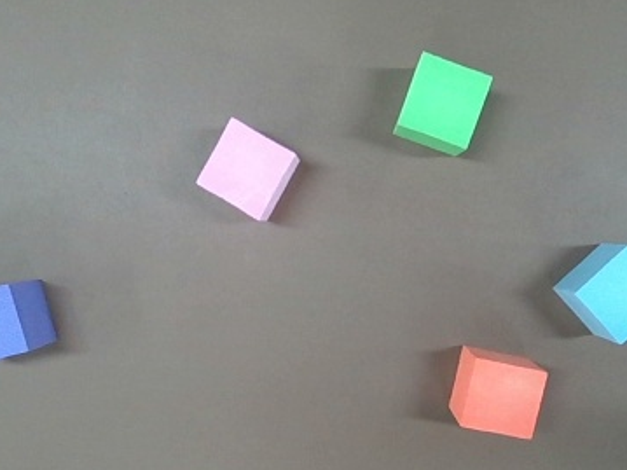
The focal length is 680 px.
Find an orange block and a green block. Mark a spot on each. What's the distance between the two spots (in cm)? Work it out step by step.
Orange block: pixel (498, 387), depth ≈ 56.6 cm
Green block: pixel (444, 100), depth ≈ 54.4 cm
Difference across the image ≈ 23.8 cm
Depth difference = 56.6 - 54.4 = 2.2 cm
Straight-line distance = sqrt(difference across the image^2 + depth difference^2) = sqrt(23.8^2 + 2.2^2) = 23.9 cm
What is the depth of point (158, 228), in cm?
61.8
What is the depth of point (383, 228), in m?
0.61
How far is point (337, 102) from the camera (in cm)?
60.3
